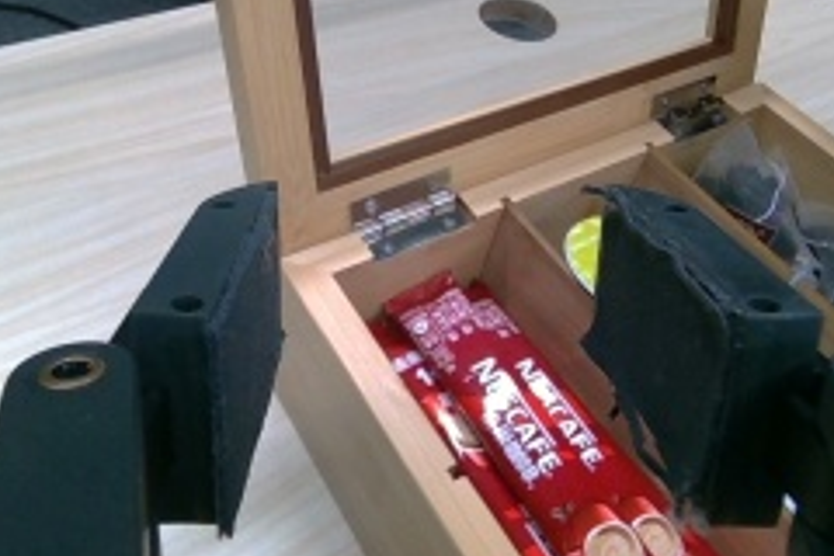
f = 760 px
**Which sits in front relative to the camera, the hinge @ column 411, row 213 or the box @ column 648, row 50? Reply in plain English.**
Comparing the hinge @ column 411, row 213 and the box @ column 648, row 50, the smaller distance from the camera belongs to the hinge.

